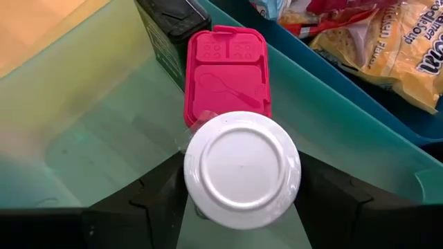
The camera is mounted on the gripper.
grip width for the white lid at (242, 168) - 1.6 in
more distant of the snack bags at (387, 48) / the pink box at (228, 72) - the snack bags
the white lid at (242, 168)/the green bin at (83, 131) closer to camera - the white lid
